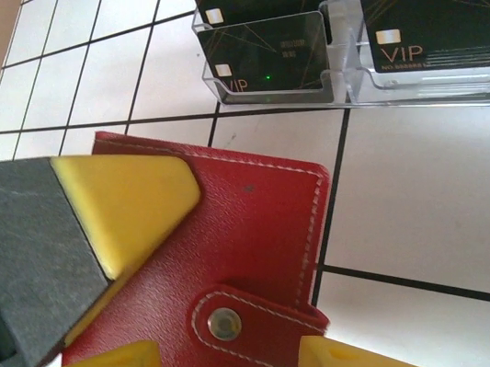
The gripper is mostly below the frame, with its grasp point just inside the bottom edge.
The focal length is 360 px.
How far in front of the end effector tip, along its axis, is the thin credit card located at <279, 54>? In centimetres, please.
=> Close to 17 centimetres.
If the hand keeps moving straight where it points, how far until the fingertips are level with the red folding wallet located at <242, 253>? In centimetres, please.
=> Roughly 2 centimetres.
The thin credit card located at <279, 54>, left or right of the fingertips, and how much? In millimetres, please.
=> Approximately 33 millimetres to the right.
